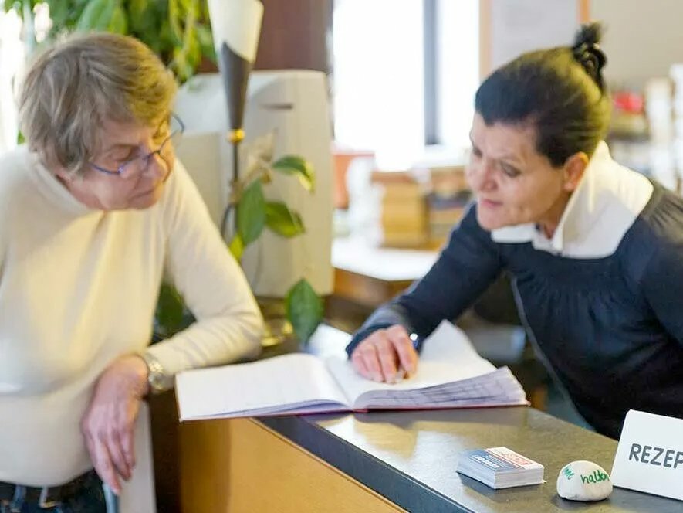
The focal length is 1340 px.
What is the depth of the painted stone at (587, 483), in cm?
146.1
